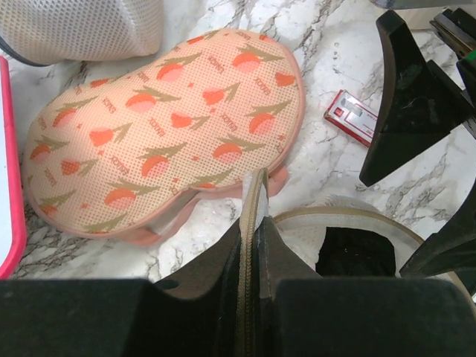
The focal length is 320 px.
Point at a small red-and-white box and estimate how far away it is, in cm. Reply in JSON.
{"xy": [349, 114], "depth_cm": 37.6}
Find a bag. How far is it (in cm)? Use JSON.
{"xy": [48, 31], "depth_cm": 29.4}
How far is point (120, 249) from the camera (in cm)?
36.2
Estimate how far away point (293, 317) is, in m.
0.032
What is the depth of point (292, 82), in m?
0.344
